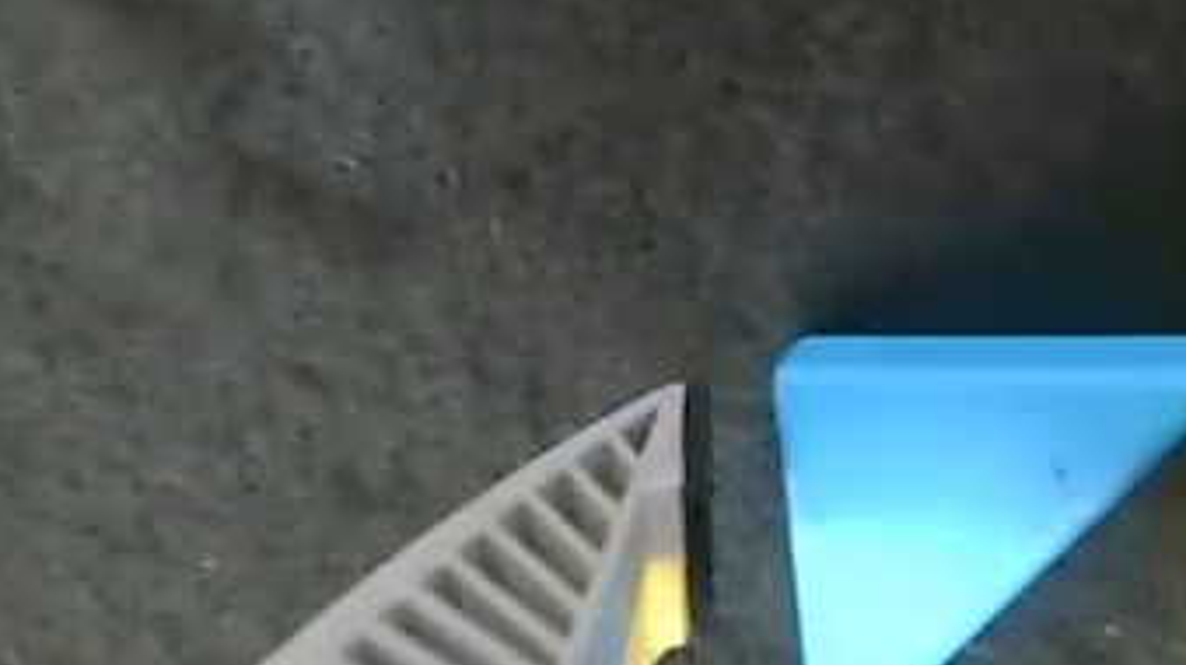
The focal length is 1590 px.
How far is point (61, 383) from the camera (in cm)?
15.5
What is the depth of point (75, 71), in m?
0.146
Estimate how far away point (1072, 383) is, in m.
0.123
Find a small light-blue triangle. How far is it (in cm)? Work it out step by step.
Location: (932, 512)
Endpoints: (827, 336), (1044, 568)
Apparent size = √((1044 - 827)² + (568 - 336)²) = 318 px
Real size ≈ 2.5 cm
Distance = focal length · real size / apparent size = 1590 · 2.5 / 318 = 12.5 cm
